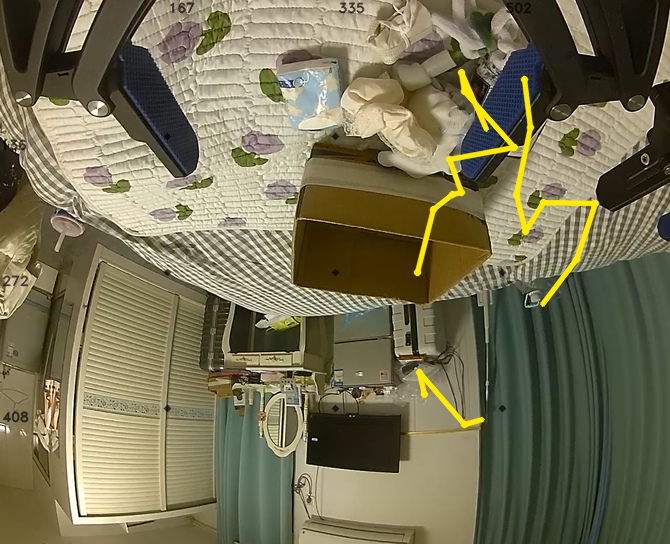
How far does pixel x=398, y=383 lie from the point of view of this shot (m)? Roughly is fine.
Roughly 1.9 metres.
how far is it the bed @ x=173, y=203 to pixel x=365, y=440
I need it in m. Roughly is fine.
Looks like 2.1 metres.
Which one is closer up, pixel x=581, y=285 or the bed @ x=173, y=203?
The bed @ x=173, y=203, I think.
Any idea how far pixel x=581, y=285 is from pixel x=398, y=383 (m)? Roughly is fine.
About 1.5 metres.
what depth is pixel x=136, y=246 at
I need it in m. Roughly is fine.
Its depth is about 0.5 metres.
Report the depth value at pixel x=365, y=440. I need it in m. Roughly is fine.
Around 2.0 metres.
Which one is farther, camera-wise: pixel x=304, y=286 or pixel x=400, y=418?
That's pixel x=400, y=418.
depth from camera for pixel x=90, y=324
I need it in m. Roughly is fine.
Estimated at 1.7 metres.
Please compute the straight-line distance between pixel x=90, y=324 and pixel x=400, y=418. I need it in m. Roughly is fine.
Somewhere around 2.3 metres.
